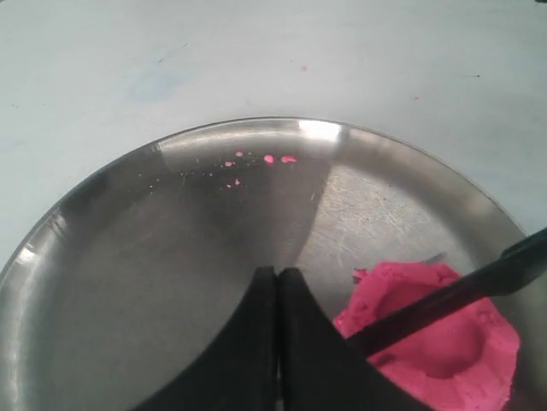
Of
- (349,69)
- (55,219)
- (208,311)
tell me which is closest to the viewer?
(208,311)

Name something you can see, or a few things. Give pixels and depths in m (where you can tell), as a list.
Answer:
- dough [436,335]: 0.160 m
- knife blade [453,293]

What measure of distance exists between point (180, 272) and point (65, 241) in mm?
62

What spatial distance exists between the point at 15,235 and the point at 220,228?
0.114 metres

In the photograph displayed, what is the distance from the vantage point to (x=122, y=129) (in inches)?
12.47

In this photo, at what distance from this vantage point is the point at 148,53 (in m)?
0.416

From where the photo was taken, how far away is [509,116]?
1.045ft

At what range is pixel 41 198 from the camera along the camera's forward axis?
261mm

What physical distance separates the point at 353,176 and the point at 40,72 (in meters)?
0.302

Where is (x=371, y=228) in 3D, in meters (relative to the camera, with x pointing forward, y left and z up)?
(0.237, -0.056, -0.024)

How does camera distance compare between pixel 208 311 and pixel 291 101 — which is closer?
pixel 208 311

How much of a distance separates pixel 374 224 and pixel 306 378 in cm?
18.0

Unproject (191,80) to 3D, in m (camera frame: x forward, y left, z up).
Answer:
(0.373, 0.071, 0.093)

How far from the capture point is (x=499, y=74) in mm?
368

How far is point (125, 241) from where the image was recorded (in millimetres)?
231

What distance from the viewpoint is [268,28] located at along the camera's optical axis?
0.460 m

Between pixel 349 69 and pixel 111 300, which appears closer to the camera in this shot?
pixel 111 300

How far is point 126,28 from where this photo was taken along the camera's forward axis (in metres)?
0.462
